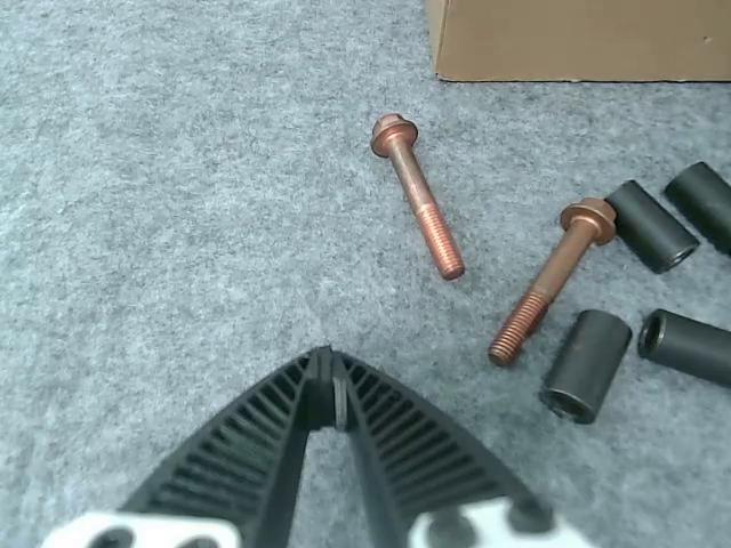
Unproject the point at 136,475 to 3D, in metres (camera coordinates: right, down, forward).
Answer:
(-0.070, 0.062, 0.160)

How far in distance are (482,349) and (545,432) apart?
0.033m

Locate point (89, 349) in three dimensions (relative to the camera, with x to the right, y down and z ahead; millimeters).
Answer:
(-95, 26, 180)

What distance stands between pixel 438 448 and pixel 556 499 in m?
0.088

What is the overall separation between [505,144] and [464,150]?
0.019 metres

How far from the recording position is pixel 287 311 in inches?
7.39

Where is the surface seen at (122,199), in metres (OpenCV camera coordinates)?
(-0.099, -0.031, 0.212)

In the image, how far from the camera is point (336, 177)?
220 mm

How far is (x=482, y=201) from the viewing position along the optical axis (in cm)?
21.4

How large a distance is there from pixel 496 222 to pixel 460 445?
0.133 m

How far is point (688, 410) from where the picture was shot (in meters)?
0.171

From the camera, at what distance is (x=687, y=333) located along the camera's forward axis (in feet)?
0.551

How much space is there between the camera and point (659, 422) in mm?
169

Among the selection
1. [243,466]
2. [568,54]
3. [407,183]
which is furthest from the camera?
[568,54]

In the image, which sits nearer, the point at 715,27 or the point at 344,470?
the point at 344,470

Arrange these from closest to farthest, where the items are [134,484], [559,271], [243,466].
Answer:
1. [243,466]
2. [134,484]
3. [559,271]

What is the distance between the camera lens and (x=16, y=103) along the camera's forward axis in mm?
240

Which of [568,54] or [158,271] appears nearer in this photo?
[158,271]

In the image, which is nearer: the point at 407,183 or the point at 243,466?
the point at 243,466

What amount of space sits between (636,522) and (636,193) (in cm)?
11.5

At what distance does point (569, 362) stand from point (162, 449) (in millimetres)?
132

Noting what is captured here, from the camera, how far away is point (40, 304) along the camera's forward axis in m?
0.188

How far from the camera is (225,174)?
0.220 meters
